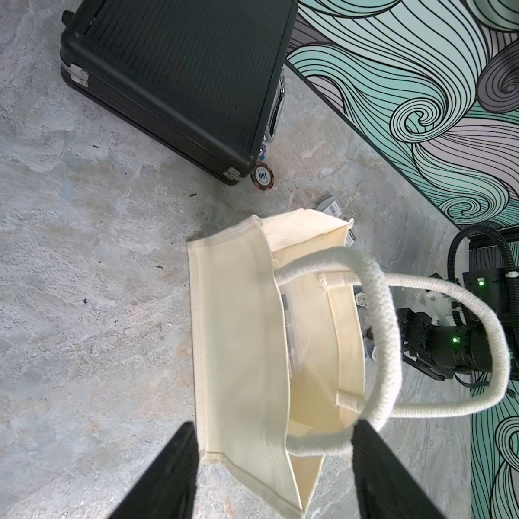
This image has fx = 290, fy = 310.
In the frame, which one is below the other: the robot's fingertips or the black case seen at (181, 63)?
the robot's fingertips
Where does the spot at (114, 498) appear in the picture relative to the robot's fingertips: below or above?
below
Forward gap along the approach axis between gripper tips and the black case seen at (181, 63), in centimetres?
approximately 31.8cm
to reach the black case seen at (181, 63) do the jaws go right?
no
